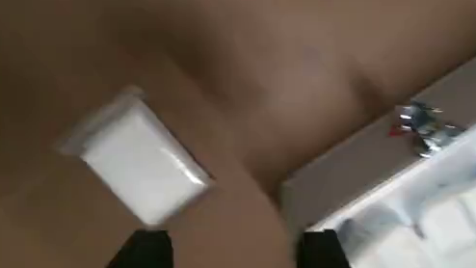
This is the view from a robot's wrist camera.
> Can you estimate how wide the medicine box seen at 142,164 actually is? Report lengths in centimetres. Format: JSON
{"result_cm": 7}
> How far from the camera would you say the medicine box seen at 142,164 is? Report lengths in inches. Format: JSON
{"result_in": 13}
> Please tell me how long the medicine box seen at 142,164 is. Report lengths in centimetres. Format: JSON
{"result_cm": 12}
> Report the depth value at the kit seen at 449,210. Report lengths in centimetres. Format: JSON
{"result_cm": 27}
